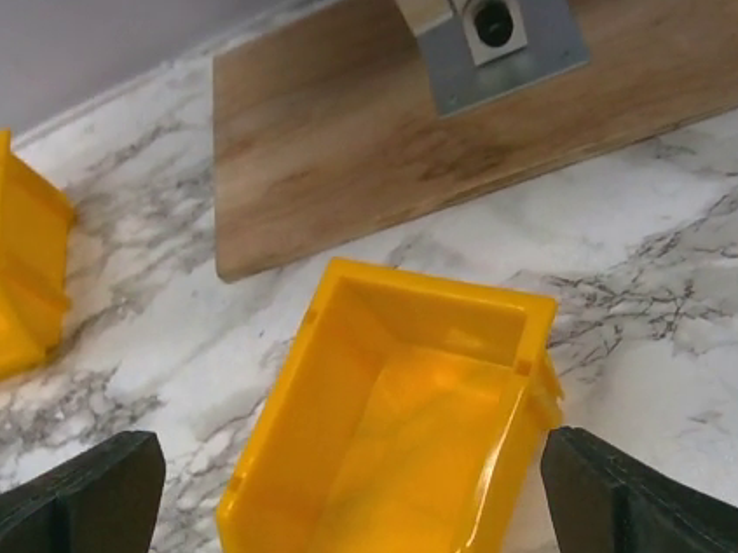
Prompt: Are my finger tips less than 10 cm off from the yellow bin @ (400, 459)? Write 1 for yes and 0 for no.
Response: 0

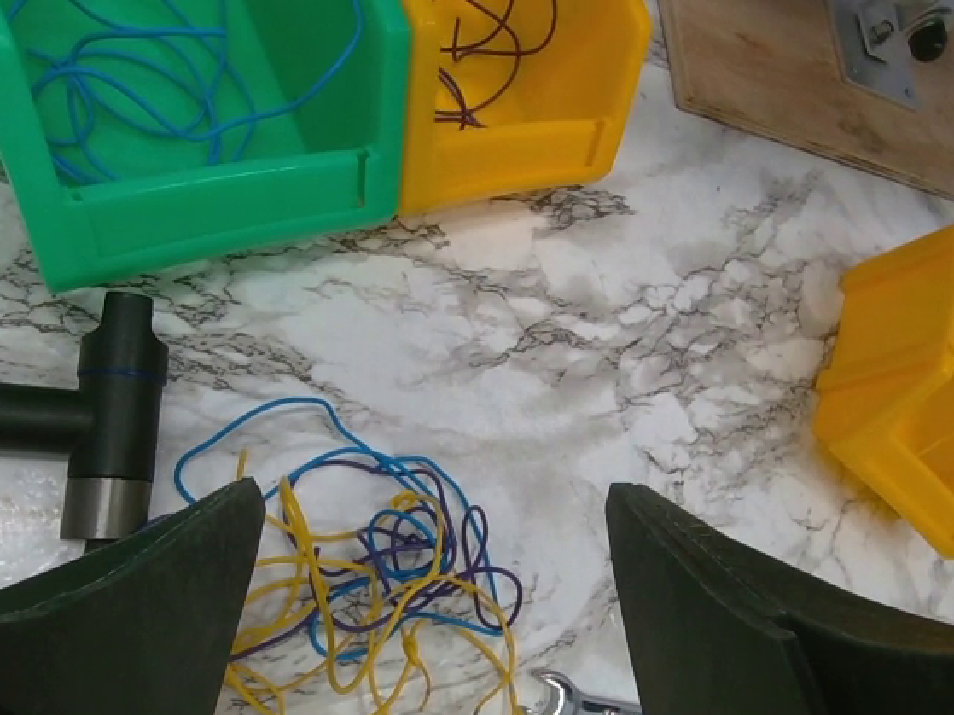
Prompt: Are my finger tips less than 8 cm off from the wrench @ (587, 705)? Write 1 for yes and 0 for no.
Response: 0

